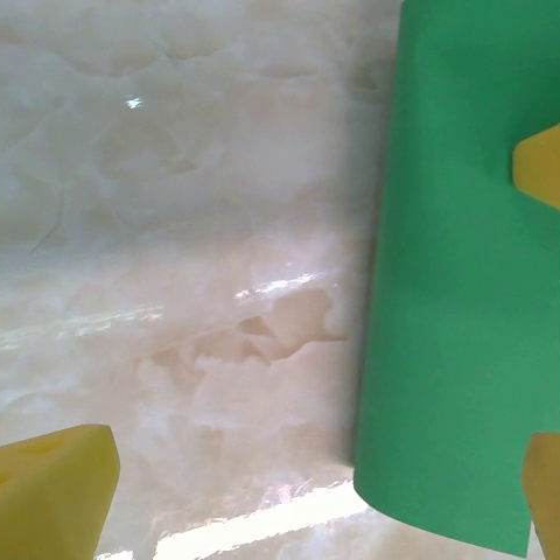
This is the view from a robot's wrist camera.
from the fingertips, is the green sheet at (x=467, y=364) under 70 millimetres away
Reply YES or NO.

NO

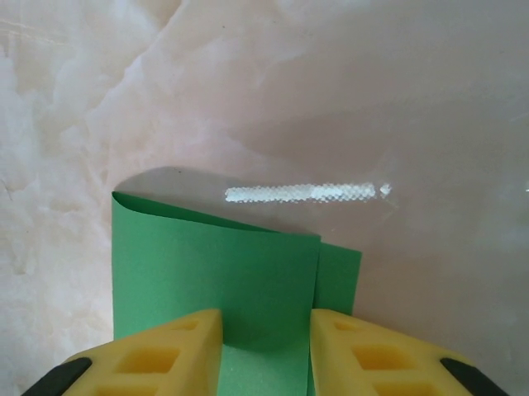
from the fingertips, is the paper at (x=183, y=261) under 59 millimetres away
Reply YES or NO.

YES

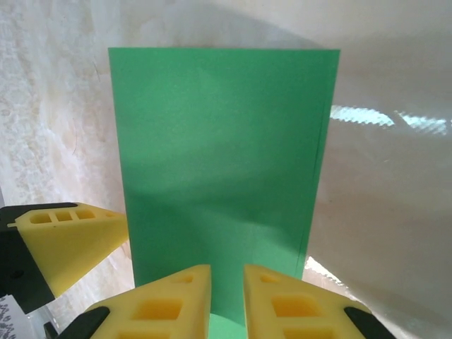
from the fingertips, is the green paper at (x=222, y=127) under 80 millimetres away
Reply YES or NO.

YES

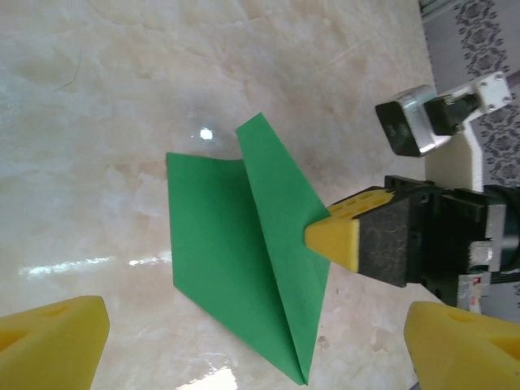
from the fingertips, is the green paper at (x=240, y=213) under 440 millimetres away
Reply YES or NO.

YES

